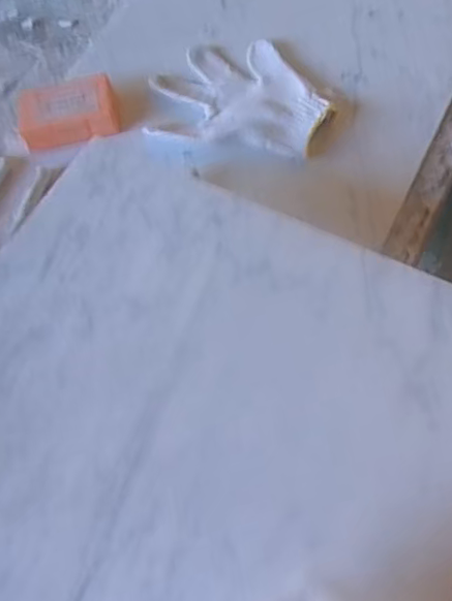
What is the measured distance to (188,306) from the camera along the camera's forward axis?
45.4 centimetres

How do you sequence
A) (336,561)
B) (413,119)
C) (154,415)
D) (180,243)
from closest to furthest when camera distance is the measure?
(336,561)
(154,415)
(180,243)
(413,119)

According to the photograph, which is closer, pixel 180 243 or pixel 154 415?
pixel 154 415

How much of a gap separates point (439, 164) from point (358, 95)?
11.1 centimetres

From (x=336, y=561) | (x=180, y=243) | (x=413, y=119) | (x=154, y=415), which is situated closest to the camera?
(x=336, y=561)

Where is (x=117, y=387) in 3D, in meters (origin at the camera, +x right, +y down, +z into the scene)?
(-0.074, 0.060, 0.438)

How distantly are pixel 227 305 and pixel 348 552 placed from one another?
0.18m

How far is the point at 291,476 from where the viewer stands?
0.39 metres

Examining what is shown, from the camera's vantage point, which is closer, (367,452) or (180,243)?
(367,452)

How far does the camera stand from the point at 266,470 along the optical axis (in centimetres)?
39.7

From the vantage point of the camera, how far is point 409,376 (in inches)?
15.86

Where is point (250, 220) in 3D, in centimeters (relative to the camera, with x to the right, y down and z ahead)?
(2.0, -6.2, 47.4)

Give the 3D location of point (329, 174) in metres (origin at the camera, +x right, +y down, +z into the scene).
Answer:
(0.100, -0.122, 0.580)

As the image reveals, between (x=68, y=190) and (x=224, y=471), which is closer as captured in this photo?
(x=224, y=471)

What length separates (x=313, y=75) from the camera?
61.8 cm

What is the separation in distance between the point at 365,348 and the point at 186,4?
50.1cm

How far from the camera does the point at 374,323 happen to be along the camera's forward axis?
422 mm

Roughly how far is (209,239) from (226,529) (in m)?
0.21

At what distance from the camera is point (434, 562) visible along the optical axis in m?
0.35

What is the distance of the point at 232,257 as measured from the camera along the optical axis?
465 mm

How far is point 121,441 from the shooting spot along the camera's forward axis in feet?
1.39

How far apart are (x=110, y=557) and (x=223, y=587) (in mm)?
74

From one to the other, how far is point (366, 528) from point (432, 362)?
114 mm
